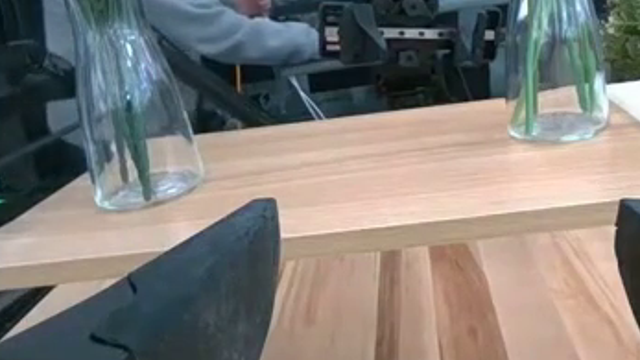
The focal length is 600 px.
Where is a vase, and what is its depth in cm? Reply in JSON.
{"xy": [556, 61], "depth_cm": 32.6}
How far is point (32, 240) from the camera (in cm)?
28.6
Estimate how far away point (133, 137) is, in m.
0.31
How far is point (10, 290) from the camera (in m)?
0.30
